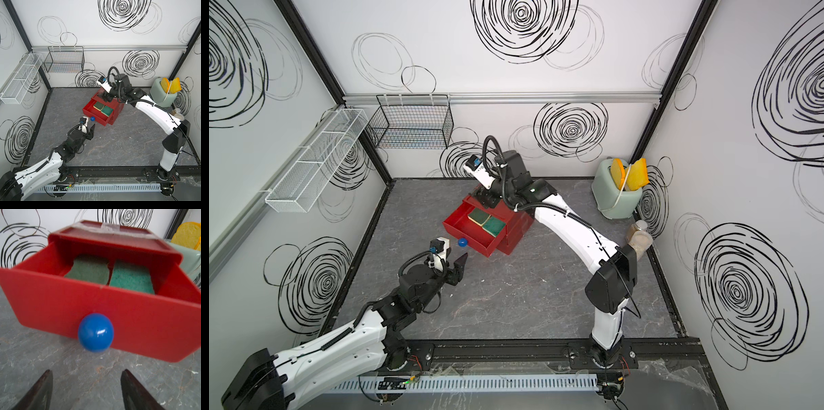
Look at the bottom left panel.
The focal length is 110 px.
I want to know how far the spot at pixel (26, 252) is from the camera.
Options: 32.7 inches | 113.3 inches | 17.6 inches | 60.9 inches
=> 17.6 inches
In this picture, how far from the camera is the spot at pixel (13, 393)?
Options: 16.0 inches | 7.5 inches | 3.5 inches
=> 7.5 inches
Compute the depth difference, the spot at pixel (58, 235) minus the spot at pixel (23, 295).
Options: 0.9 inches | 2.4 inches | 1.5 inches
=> 2.4 inches
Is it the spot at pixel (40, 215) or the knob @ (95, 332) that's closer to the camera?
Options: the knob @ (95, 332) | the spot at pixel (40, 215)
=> the knob @ (95, 332)
